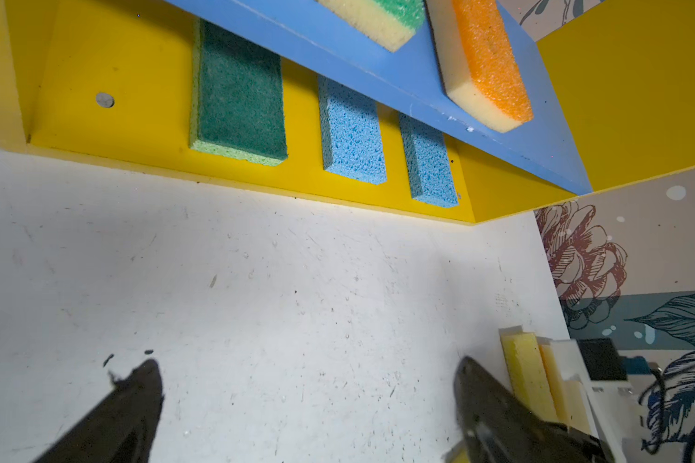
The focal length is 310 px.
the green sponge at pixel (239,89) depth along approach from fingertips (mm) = 182
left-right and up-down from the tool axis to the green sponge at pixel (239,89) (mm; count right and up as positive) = (-48, +48)
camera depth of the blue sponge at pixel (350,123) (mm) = 314
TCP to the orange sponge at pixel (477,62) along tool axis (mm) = 119
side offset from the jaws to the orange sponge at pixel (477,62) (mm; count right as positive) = +95
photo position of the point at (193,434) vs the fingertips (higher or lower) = lower
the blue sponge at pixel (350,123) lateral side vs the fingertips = right
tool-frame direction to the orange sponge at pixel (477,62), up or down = up
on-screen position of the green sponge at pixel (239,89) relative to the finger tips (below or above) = above
